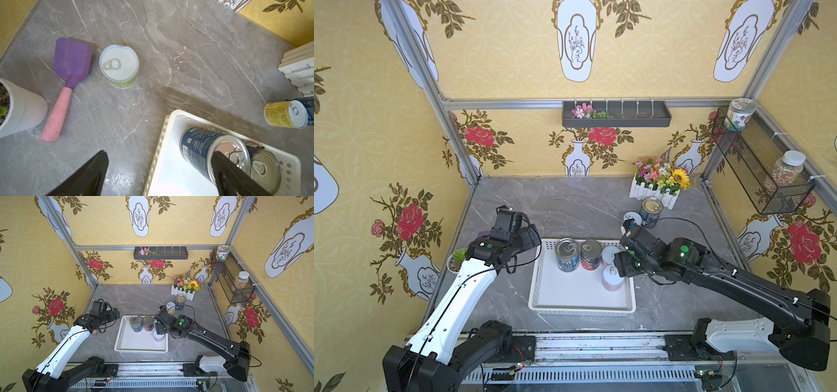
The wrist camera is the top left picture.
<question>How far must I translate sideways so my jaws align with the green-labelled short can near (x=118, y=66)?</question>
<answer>0.078m to the left</answer>
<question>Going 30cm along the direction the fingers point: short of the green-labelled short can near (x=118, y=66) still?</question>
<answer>no</answer>
